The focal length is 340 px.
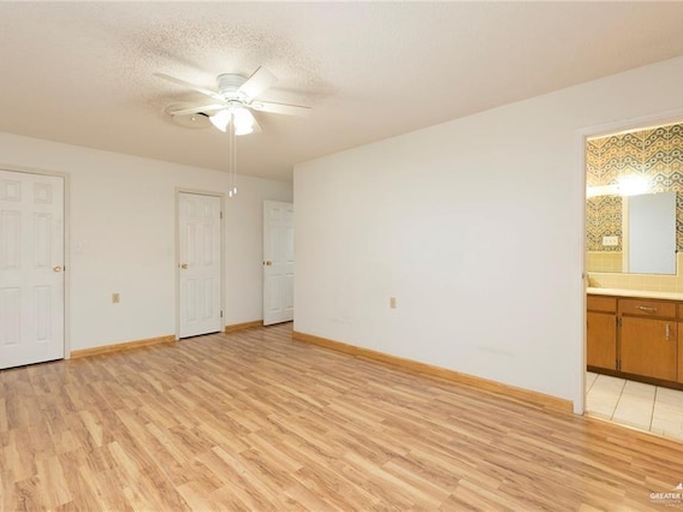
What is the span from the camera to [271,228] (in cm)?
582

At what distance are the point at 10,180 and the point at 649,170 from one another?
6773 mm

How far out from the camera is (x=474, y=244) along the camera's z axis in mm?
3185

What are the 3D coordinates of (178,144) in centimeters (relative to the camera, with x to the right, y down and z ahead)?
(-191, -130, 398)

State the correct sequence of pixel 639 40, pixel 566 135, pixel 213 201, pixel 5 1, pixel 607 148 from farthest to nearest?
pixel 213 201 > pixel 607 148 > pixel 566 135 > pixel 639 40 > pixel 5 1

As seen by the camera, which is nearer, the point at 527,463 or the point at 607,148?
the point at 527,463

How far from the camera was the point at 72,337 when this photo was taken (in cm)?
399

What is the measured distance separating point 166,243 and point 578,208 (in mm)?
4739

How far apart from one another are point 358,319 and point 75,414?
2791 mm

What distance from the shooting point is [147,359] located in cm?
395

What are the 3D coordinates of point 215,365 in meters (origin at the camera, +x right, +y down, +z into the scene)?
(-1.38, 1.21, 3.75)

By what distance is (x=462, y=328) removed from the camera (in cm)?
326

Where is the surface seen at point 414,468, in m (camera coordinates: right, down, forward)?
(0.41, 1.21, 1.98)

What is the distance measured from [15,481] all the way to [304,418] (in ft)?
5.45

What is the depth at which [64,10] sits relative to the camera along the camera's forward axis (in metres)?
1.72

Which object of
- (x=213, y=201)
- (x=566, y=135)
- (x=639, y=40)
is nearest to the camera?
(x=639, y=40)

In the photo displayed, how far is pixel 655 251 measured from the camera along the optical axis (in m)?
3.62

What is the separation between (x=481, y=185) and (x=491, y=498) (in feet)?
7.79

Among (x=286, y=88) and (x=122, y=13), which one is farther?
(x=286, y=88)

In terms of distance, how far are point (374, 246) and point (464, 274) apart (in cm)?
112

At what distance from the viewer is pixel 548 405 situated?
2.74 m

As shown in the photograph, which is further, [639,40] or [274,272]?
[274,272]

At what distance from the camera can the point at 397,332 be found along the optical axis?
378cm
